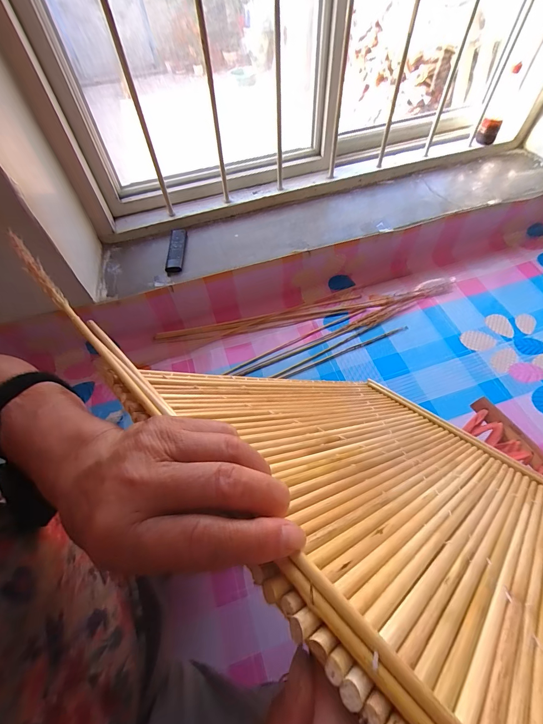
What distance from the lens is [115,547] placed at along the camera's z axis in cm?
13.4

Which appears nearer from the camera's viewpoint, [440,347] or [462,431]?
[462,431]

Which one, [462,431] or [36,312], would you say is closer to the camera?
[462,431]

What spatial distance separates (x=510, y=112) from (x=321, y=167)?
1.920 ft

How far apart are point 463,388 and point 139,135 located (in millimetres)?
1203

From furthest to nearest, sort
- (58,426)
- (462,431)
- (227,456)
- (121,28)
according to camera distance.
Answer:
(121,28)
(462,431)
(58,426)
(227,456)

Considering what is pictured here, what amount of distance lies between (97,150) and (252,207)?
1.415ft

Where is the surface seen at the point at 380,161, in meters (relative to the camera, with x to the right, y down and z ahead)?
(0.340, -0.626, 1.031)

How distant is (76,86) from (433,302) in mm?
1079

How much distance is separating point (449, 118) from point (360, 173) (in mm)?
318

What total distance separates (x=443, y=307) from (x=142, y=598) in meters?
0.967

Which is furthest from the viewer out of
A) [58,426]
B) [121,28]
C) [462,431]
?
[121,28]

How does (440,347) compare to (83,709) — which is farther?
(440,347)

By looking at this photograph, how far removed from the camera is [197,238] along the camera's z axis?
0.952 m

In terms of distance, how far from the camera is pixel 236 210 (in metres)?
1.013

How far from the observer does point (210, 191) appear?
1024 mm

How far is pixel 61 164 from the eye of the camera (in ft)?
2.710

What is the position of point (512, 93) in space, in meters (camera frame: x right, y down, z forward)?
(0.704, -0.783, 0.964)

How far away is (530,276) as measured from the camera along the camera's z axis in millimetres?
1000

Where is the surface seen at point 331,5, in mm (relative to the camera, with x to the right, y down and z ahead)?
(124, -740, 686)

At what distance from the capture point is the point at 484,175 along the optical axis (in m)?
1.085

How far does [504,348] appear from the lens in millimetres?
869

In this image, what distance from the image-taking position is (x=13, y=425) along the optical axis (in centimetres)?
22.4
